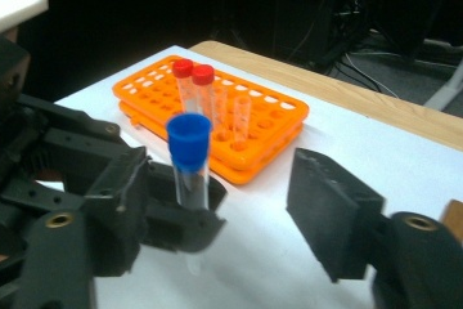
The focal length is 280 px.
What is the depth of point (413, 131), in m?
0.358
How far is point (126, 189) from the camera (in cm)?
6.9
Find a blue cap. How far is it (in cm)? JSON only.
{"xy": [188, 125], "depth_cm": 9.8}
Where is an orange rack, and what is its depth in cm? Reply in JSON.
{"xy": [144, 92], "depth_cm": 37.8}
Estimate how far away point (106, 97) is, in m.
0.475
